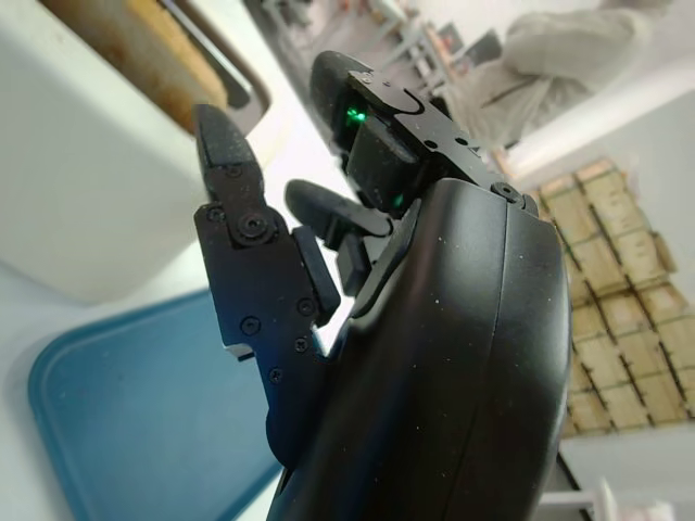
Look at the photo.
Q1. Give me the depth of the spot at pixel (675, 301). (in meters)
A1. 2.015 m

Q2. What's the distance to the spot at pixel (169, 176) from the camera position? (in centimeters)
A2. 13.7 cm

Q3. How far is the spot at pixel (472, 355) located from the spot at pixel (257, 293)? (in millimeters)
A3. 45 mm

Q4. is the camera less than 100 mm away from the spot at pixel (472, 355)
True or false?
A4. true

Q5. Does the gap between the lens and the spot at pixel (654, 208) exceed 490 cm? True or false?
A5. false

